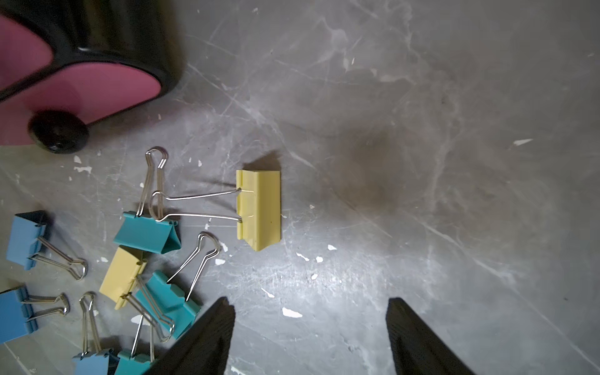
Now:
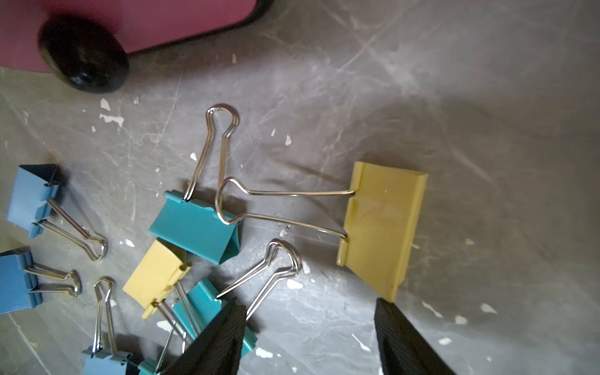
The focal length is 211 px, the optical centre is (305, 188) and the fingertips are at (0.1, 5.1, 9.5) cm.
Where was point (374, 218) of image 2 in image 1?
[251, 203]
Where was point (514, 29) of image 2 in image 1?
[303, 80]
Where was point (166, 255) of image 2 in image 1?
[127, 257]
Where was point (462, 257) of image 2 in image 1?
[311, 217]
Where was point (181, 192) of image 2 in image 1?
[135, 211]
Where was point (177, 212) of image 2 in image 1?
[132, 225]
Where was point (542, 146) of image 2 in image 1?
[332, 142]
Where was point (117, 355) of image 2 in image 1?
[100, 351]
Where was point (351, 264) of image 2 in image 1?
[245, 237]
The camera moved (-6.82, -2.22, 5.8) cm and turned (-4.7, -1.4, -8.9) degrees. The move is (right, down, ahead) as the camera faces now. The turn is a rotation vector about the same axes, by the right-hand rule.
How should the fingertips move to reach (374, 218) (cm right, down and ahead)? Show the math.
Match in image 1: (251, 203)
Lens distortion: small
With the camera's turn undone = (251, 203) rotated by (4.7, 1.4, 8.9) degrees = (256, 178)
Disparity in x = 256 − 374 = -118 px
Pixels from centre = 256 − 305 = -49 px
Depth = (focal length × move right − pixels from centre × move ahead) / disparity = (211 × (-6.82) − (-49) × 5.8) / (-118) = (-1439.02 − (-284.2)) / (-118) = -1154.82 / (-118) = 9.8 cm
Right of the camera = (x − centre x) × depth / focal length = (374 − 305) × 9.8 / 211 = 3.2 cm
Down from the camera = (y − centre y) × depth / focal length = (218 − 188) × 9.8 / 211 = 1.4 cm
From the fingertips = (right, down, depth) − fingertips = (3.2, 1.4, 9.8) − (0.1, 5.1, 9.5) = (3.1, -3.7, 0.3) cm
Is that point where the fingertips would close? no
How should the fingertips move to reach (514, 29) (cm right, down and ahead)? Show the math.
Match in image 1: (303, 80)
Lens distortion: small
With the camera's turn undone = (303, 80) rotated by (4.7, 1.4, 8.9) degrees = (327, 59)
Disparity in x = 327 − 514 = -187 px
Pixels from centre = 327 − 305 = 22 px
Depth = (focal length × move right − pixels from centre × move ahead) / disparity = (211 × (-6.82) − 22 × 5.8) / (-187) = (-1439.02 − 127.6) / (-187) = -1566.62 / (-187) = 8.4 cm
Right of the camera ≈ 8.3 cm
Down from the camera ≈ -5.9 cm
From the fingertips = (right, down, depth) − fingertips = (8.3, -5.9, 8.4) − (0.1, 5.1, 9.5) = (8.2, -11.0, -1.1) cm
Is that point where the fingertips would close? no
